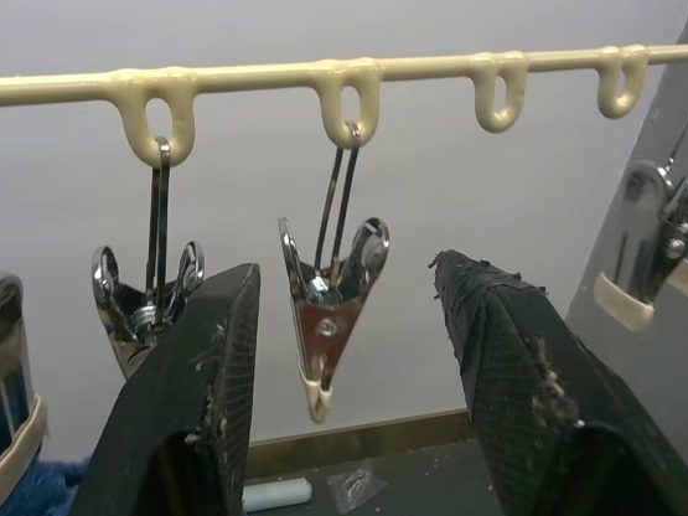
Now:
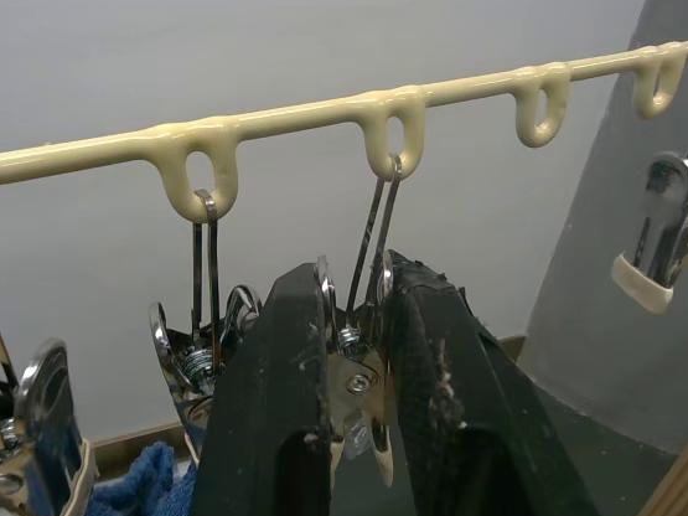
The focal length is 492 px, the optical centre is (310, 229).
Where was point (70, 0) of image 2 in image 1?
[109, 31]
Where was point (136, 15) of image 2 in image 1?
[170, 48]
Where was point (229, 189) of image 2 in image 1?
moved
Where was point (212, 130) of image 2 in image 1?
moved
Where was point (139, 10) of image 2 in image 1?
[173, 44]
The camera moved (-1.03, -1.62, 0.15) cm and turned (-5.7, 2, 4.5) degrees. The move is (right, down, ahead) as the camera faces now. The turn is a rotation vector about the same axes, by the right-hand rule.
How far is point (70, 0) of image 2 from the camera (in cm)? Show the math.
Match in image 1: (109, 31)
Lens distortion: small
With the camera's turn undone = (109, 31) rotated by (5.7, -2, -4.5) degrees = (61, -14)
Disparity in y = -14 − 0 = -14 px
Pixels from centre = -14 − 229 = -243 px
Depth = (focal length × move down − pixels from centre × move ahead) ÷ disparity = (492 × (-1.62) − (-243) × 0.15) ÷ (-14) = (-797.04 − (-36.45)) ÷ (-14) = -760.59 ÷ (-14) = 54.3 cm
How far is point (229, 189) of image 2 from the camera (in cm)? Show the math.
Match in image 1: it moved, so can't triangulate
Depth ≈ 10.6 cm
